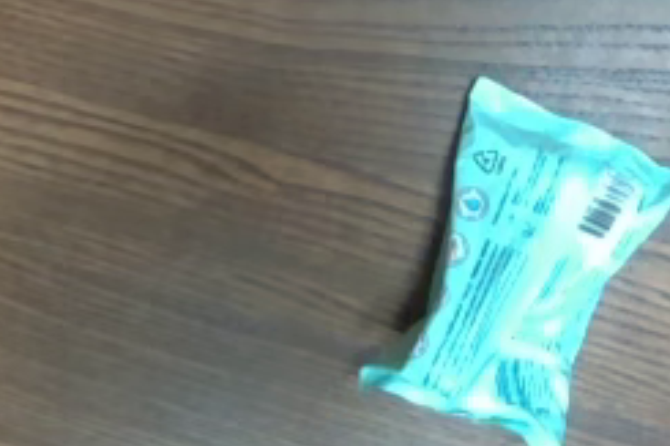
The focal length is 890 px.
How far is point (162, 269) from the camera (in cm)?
38.4
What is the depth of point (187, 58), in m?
0.371
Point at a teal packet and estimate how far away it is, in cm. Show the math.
Location: (561, 198)
Opposite edges: (453, 414), (587, 123)
Span in the image = √((587 - 453)² + (414 - 123)²) = 320 px
Physical span ≈ 12.2 cm
Depth = focal length · physical span / span in the image = 890 · 12.2 / 320 = 33.9 cm
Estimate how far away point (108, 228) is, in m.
0.387
